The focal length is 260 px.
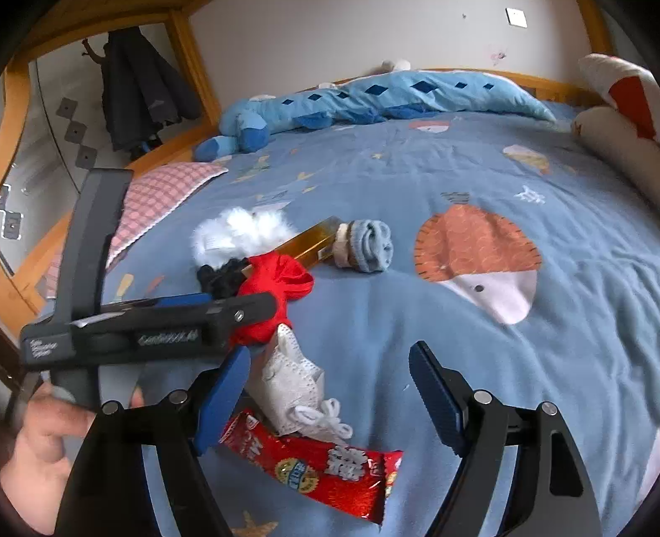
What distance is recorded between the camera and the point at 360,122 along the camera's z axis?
835 mm

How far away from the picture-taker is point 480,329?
0.515 feet

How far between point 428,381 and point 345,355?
0.094m

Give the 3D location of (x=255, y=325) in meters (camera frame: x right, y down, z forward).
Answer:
(-0.053, 0.040, 0.174)

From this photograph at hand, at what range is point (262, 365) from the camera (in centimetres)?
14.3

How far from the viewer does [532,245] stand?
0.201 m

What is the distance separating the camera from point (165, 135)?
1.116 m

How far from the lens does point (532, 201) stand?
25.7cm

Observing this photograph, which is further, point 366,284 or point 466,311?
point 366,284

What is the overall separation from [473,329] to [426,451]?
3.56 inches

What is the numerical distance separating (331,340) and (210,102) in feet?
4.676

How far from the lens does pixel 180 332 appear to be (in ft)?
0.347

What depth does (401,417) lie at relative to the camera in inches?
5.14

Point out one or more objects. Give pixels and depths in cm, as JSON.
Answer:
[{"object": "red snack wrapper", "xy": [324, 463], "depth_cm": 10.4}, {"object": "crumpled white face mask", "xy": [293, 385], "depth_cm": 12.8}, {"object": "red cloth", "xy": [279, 278], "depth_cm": 20.7}]

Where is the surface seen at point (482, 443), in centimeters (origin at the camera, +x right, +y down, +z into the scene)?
(4.0, 4.5, 4.6)

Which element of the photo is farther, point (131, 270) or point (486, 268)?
point (131, 270)

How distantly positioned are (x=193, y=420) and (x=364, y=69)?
3.983ft
